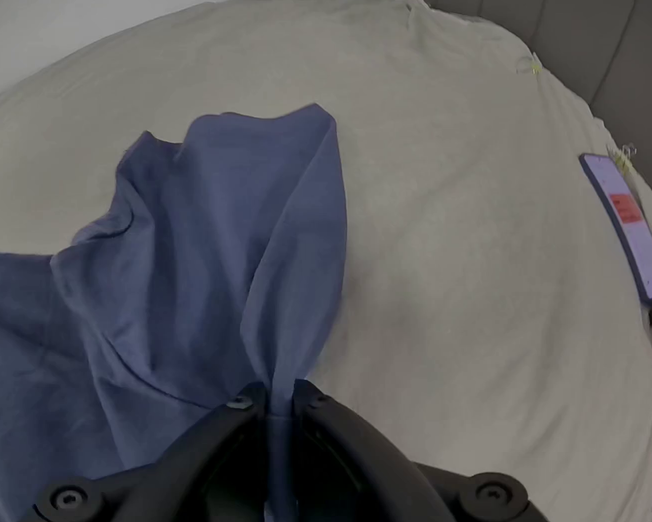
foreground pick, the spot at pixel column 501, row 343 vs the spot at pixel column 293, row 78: The spot at pixel column 501, row 343.
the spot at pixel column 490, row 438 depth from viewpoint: 4 in.
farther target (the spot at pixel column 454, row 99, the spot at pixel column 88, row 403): The spot at pixel column 454, row 99.
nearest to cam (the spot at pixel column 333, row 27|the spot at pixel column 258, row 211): The spot at pixel column 258, row 211.
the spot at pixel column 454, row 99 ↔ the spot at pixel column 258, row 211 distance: 8 in.
